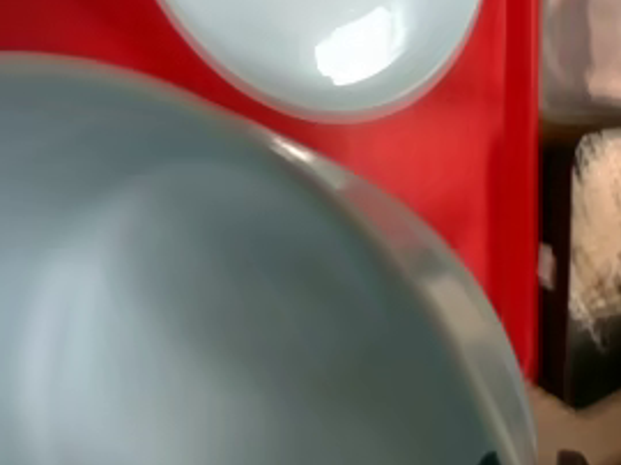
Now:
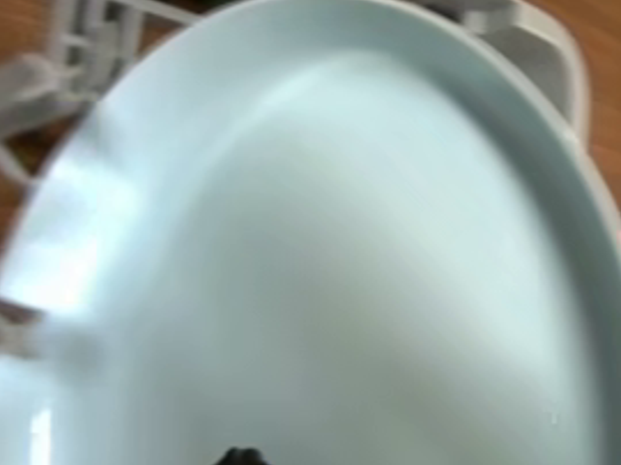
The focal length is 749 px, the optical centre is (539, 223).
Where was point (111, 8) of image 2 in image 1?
out of view
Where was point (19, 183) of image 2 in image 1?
out of view
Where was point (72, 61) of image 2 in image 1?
out of view
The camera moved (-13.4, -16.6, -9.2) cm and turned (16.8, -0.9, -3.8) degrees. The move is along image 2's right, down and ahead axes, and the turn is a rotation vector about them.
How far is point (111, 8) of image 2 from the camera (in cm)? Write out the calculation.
In image 1: out of view, so can't triangulate
Estimated depth ≈ 23.1 cm
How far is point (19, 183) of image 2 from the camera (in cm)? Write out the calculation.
In image 1: out of view, so can't triangulate
Estimated depth ≈ 21.7 cm
